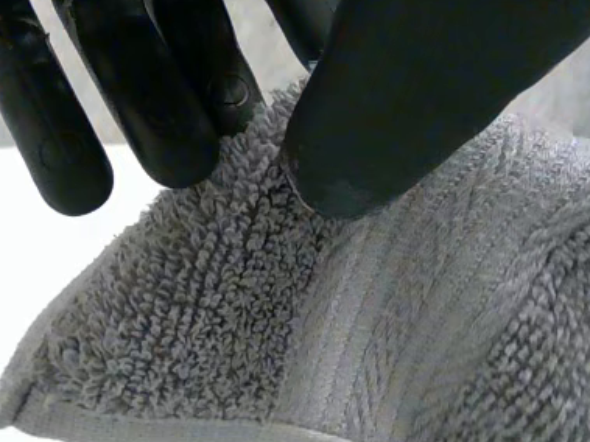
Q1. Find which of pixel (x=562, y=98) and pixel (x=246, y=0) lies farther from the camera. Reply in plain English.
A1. It would be pixel (x=562, y=98).

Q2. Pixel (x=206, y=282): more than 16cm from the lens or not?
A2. no

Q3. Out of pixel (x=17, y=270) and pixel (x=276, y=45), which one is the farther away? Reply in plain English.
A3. The more distant is pixel (x=276, y=45).

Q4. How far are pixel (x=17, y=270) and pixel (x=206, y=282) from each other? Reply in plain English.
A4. Roughly 32.4cm.

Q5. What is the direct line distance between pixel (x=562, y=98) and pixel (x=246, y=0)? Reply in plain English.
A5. Straight line: 55.7cm.

